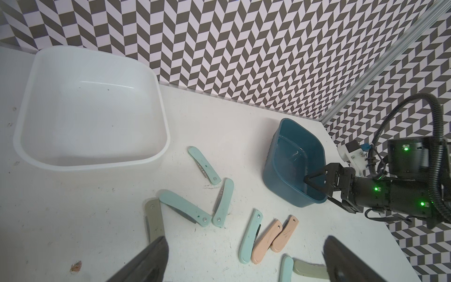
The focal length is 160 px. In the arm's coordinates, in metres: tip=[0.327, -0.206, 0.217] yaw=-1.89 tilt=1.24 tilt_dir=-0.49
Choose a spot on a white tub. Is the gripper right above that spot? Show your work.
White tub: pixel (160, 109)
Going straight down, the gripper lands at: (179, 276)
Gap right in the picture ≈ -0.103 m
Gap up in the picture ≈ 0.233 m
Picture right, in the arm's axes = (cos(yaw), sin(yaw)) = (cos(-1.89), sin(-1.89)) = (-0.314, -0.949)
Picture up, in the arm's axes = (-sin(yaw), cos(yaw)) = (0.949, -0.314)
Move = gap right * picture right + gap up * picture up = -0.103 * (-0.314, -0.949) + 0.233 * (0.949, -0.314) = (0.253, 0.025) m
Target = tip + move = (0.327, -0.206) + (0.253, 0.025) = (0.580, -0.181) m
Distance to move = sqrt(0.253^2 + 0.025^2) = 0.254 m
Lined up (within 0.02 m)? 0.254 >= 0.02, so no
